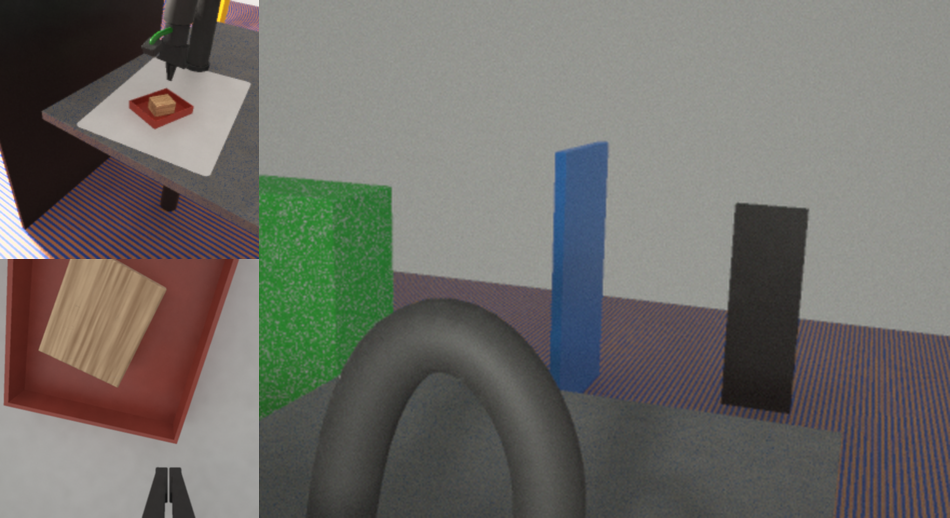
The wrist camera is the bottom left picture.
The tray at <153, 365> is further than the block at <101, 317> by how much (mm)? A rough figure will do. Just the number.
45
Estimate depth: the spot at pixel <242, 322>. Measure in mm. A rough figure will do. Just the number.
164
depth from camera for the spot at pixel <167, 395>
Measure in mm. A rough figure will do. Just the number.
187
